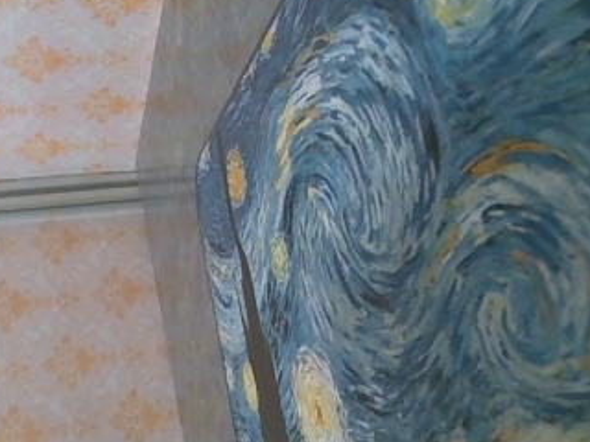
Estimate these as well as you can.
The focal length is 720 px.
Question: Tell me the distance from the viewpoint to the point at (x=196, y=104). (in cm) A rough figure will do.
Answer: The distance from the camera to the point at (x=196, y=104) is 50 cm.

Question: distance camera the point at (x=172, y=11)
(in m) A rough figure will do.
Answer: Looking through the camera, the point at (x=172, y=11) is about 0.54 m away.

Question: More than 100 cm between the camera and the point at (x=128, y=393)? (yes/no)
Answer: No.

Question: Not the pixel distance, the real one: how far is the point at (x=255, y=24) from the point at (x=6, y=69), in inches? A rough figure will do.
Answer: Measured in 3D, the distance from the point at (x=255, y=24) to the point at (x=6, y=69) is 13 in.

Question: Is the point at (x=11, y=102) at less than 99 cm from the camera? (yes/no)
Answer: Yes.

